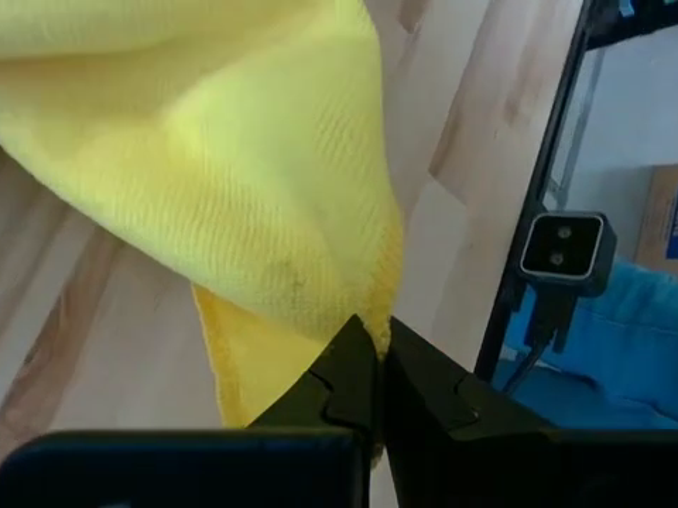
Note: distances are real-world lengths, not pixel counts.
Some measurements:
A straight line from the point at column 103, row 418 to the point at column 175, row 305 would be 44 mm long.
Of the point at column 360, row 419 and the point at column 478, row 311, nearest the camera position is the point at column 360, row 419.
The distance between the lens and the point at column 623, row 226 is 2622 mm.
Measured point to point, the point at column 103, row 239 and the point at column 478, row 311 are 216 mm apart.
